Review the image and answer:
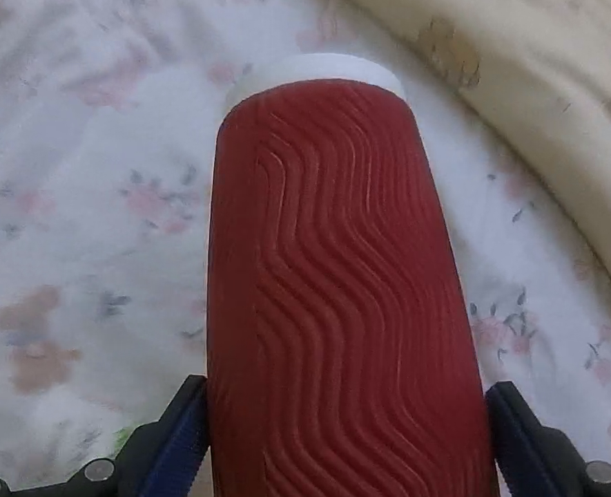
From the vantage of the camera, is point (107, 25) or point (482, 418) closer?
point (482, 418)

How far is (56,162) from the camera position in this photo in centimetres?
25.6

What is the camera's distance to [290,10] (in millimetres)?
316

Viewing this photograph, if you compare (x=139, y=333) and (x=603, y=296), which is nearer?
(x=139, y=333)

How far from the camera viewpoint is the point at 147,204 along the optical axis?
26.2cm

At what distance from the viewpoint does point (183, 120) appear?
281 mm

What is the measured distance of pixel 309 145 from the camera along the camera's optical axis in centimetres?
10.3

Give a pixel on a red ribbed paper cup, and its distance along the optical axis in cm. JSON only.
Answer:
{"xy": [340, 329], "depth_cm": 8.6}

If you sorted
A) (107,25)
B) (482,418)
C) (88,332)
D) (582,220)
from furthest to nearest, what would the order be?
(107,25) → (582,220) → (88,332) → (482,418)

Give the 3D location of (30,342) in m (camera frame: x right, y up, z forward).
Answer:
(-0.175, -0.055, 0.223)

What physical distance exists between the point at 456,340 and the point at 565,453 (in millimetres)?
38

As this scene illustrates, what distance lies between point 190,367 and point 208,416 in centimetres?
14.9

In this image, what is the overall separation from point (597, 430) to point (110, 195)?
15.11 inches

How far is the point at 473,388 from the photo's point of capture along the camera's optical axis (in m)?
0.09

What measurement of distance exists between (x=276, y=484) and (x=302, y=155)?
0.07m

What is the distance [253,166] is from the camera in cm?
10.6

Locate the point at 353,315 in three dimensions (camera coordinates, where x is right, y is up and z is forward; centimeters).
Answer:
(1.0, -1.4, 8.7)

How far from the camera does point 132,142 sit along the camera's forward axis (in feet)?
0.89

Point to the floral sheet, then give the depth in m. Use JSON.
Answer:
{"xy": [23, 218], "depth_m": 0.241}
